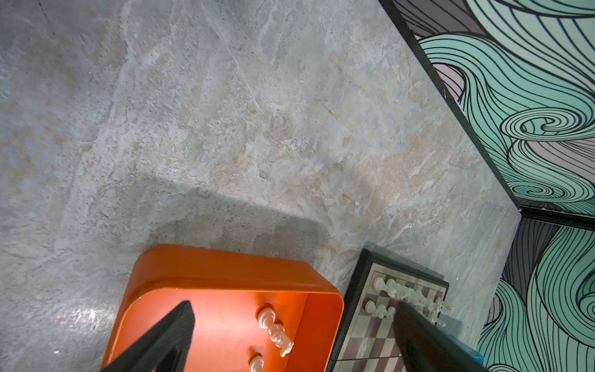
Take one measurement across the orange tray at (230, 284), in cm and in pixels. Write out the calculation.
Actual size ≈ 18.6 cm
Edge pixels: (121, 304), (340, 318)
Size in pixels = sqrt((340 - 121)^2 + (318 - 304)^2) = 219 px
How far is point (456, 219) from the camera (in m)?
0.440
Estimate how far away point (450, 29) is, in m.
0.292
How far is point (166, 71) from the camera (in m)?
0.158
